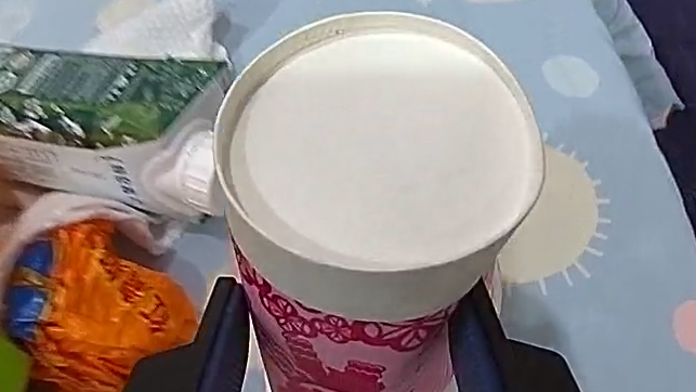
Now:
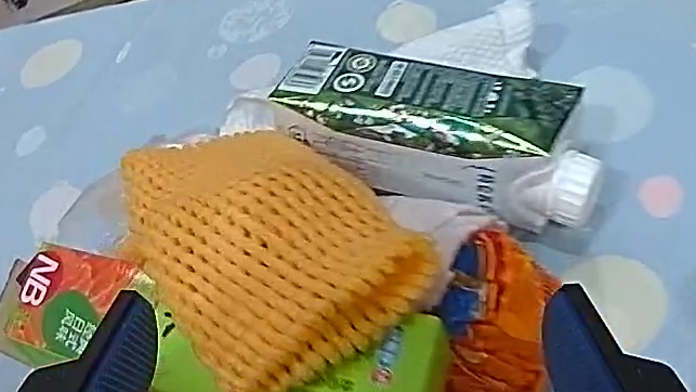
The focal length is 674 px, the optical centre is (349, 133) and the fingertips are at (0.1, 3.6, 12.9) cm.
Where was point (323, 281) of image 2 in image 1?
out of view
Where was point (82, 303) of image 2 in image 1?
out of view
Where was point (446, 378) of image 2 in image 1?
[34, 380]
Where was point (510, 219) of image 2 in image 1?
[157, 210]
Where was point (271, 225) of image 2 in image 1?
out of view
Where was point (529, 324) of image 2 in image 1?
[99, 326]
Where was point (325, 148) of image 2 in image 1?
out of view
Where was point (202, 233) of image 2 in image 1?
out of view
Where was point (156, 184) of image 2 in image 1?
out of view
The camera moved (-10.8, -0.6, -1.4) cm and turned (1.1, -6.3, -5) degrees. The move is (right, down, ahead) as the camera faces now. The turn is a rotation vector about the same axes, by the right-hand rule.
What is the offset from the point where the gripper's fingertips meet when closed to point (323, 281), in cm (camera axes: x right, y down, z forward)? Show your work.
In image 1: out of view, so can't triangulate
Depth by eye ≈ 16.8 cm
Right of the camera = (x − centre x) × depth / focal length = (323 − 349) × 16.8 / 674 = -0.6 cm
Down from the camera = (y − centre y) × depth / focal length = (281 − 133) × 16.8 / 674 = 3.7 cm
Offset = (right, down, depth) − fingertips = (-0.6, 3.7, 16.8) − (0.1, 3.6, 12.9) = (-0.7, 0.1, 3.9) cm
Between the fingers? no
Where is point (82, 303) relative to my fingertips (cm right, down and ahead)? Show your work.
In image 1: out of view, so can't triangulate
Depth by eye ≈ 20.5 cm
Right of the camera ≈ -8.8 cm
Down from the camera ≈ 5.6 cm
Offset = (right, down, depth) − fingertips = (-8.8, 5.6, 20.5) − (0.1, 3.6, 12.9) = (-8.9, 2.0, 7.6) cm
Between the fingers? no
